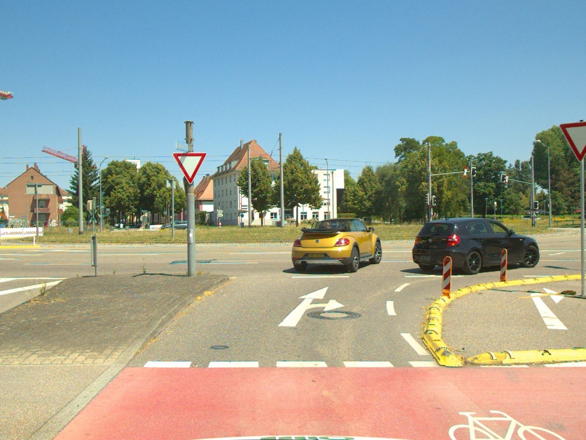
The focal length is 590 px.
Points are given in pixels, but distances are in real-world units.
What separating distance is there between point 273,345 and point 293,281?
22.7ft

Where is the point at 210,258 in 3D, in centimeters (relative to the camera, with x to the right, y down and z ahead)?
(-299, 133, 2141)

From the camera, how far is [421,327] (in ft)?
26.6

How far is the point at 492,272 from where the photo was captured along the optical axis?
51.0ft

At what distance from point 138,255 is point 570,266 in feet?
52.2

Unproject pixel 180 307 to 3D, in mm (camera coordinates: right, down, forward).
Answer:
(-1810, 1323, 9419)

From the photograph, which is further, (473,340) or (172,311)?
(172,311)

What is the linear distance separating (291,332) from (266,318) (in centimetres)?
108

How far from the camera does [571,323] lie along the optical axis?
27.8 ft

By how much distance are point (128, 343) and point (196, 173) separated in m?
7.97

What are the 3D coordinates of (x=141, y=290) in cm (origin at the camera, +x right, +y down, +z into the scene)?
(-290, 130, 1129)

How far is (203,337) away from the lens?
296 inches

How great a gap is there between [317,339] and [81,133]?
46.1m

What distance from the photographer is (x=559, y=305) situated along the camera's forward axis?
33.2 ft

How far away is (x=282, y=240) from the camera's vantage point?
99.5ft

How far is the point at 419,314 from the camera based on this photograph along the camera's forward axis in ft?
30.3

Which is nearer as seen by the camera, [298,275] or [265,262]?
[298,275]

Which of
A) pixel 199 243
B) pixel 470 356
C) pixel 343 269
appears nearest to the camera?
pixel 470 356

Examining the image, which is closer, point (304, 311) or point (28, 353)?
point (28, 353)

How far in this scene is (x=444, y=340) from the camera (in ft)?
24.5

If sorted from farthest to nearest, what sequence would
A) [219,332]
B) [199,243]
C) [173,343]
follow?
[199,243]
[219,332]
[173,343]

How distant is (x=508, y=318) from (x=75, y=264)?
1559 cm

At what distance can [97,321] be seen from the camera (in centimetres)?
798
